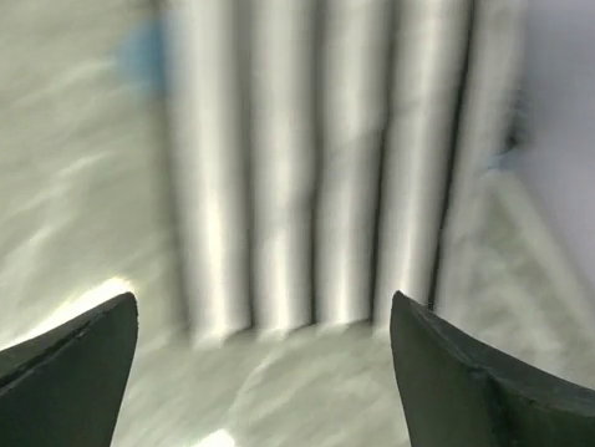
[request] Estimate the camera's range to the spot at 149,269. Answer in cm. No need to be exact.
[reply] 34 centimetres.
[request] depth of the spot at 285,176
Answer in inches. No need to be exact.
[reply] 11 inches.
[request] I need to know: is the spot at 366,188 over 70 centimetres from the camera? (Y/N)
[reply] N.
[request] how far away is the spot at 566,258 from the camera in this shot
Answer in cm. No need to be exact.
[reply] 37 centimetres.
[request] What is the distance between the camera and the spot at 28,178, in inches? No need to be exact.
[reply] 13 inches.
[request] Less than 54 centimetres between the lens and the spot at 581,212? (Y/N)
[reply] Y.
